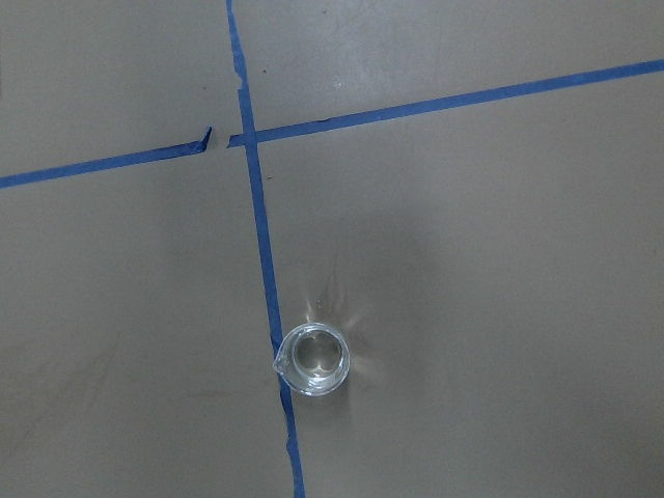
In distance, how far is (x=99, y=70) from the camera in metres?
0.428

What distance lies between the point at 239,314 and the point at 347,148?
16.6 centimetres

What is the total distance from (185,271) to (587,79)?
37.4cm

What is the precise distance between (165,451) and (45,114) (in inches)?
12.26

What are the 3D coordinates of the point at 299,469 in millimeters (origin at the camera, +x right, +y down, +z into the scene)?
(-27, 176, 380)

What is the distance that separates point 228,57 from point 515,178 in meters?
0.267

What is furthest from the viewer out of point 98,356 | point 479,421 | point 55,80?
point 55,80

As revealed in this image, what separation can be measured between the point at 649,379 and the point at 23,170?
0.549 m

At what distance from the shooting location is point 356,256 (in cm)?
39.6

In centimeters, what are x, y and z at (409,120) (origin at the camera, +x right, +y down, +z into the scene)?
(6.4, -10.7, 40.6)

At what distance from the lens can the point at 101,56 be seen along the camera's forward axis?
430 mm

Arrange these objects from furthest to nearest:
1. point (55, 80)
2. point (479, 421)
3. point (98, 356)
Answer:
point (55, 80)
point (98, 356)
point (479, 421)

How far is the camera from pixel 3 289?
411 millimetres

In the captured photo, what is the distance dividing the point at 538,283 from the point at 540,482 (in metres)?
0.153

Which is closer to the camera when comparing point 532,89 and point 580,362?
point 580,362

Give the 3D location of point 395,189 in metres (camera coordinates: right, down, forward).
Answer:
(0.052, -0.048, 0.400)

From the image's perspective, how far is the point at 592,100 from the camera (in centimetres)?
39.8

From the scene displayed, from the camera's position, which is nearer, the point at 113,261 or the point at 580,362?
the point at 580,362

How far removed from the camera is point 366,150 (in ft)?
1.329

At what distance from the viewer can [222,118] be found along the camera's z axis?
16.38 inches

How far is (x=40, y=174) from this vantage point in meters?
0.421

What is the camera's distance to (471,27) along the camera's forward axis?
41.1cm

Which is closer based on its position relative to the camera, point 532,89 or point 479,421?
point 479,421
